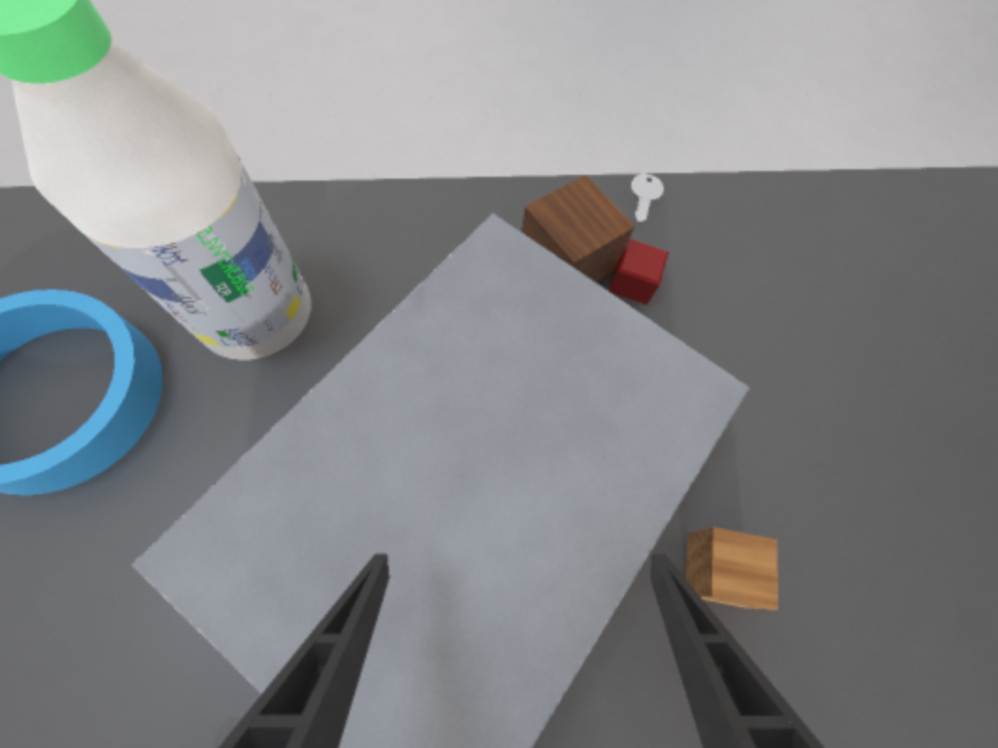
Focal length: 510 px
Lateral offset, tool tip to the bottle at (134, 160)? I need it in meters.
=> Looks like 0.116 m left.
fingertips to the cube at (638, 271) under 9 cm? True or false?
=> False.
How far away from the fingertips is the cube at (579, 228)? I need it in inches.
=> Around 7.2 in to the cube at (579, 228).
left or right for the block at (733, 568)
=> Right, I think.
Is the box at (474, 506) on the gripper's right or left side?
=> My answer: left.
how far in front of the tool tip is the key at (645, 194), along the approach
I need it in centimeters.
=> Roughly 23.6 cm ahead of the tips.
